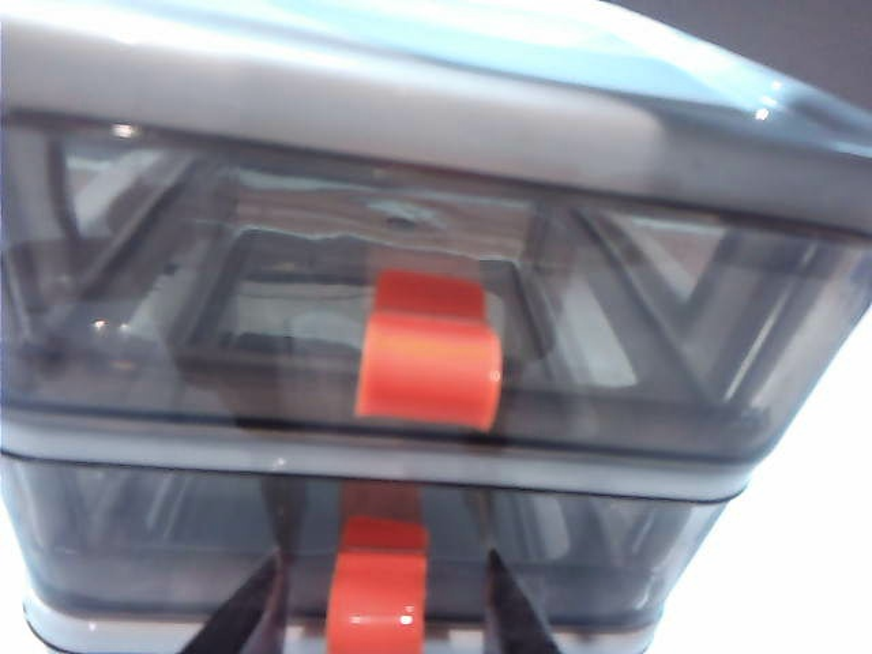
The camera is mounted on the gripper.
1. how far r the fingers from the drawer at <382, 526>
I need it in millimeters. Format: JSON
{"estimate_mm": 9}
